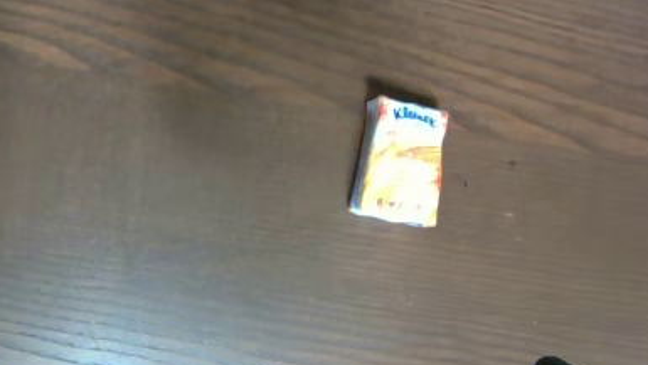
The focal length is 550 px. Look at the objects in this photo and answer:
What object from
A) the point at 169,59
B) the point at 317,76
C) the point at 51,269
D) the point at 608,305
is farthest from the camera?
the point at 608,305

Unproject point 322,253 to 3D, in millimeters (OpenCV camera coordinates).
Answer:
(-2, 46, 357)

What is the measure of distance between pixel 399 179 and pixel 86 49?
0.21m

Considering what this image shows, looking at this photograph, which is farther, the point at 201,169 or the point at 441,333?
the point at 441,333

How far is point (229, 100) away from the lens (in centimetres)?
34.9

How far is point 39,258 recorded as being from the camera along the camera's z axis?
0.31 metres

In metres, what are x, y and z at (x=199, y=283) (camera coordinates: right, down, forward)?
(-0.079, 0.063, 0.336)

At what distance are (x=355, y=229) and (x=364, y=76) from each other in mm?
102

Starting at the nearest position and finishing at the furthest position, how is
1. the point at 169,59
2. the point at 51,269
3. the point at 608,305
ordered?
the point at 51,269 → the point at 169,59 → the point at 608,305

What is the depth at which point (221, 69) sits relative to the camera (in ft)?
1.15

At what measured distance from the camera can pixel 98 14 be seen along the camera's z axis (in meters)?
0.33

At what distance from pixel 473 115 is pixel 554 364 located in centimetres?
31.4

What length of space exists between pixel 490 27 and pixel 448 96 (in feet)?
0.20

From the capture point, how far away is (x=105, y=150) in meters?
0.33

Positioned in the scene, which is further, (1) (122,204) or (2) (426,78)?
(2) (426,78)

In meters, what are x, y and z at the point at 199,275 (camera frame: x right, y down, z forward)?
(-0.079, 0.058, 0.336)

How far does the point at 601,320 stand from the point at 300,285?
218mm

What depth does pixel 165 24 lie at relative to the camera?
34.2 cm

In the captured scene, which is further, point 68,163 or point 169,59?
point 169,59

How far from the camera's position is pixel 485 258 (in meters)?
0.39

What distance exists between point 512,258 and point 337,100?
16.2cm

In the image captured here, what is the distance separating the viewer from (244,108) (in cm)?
35.1

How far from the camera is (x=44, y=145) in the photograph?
31.8 cm
